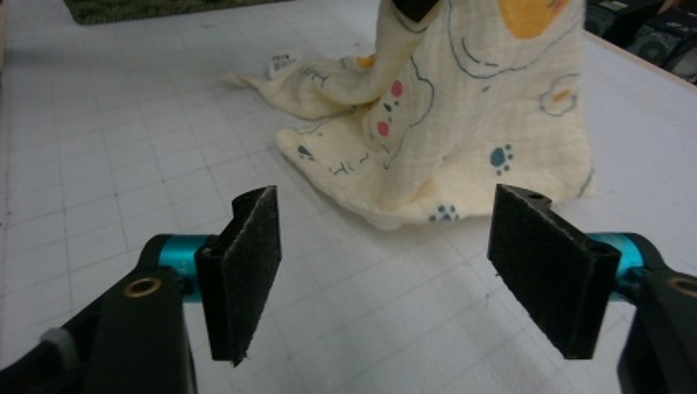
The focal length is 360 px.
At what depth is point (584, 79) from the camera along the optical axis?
0.314m

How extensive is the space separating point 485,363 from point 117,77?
0.290 m

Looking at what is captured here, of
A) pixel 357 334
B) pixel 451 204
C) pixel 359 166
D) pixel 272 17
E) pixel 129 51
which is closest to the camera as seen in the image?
pixel 357 334

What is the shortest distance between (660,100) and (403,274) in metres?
0.297

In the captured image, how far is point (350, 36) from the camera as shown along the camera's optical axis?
1.075ft

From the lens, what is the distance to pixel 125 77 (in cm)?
25.4

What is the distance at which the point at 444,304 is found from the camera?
0.530 ft

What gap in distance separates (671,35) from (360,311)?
164.6cm

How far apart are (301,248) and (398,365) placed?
6.8 cm

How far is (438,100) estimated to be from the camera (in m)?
0.161

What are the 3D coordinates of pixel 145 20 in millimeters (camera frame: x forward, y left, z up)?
(313, 179, 156)

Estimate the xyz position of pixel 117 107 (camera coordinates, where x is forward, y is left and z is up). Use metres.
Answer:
(0.232, 0.151, 0.058)

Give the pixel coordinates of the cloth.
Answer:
(461,140)

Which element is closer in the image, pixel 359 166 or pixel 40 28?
pixel 359 166

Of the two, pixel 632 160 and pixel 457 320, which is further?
pixel 632 160

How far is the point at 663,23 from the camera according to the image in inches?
49.67

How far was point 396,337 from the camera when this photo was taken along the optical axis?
15.0cm

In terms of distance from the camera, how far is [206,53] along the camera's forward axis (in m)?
0.286
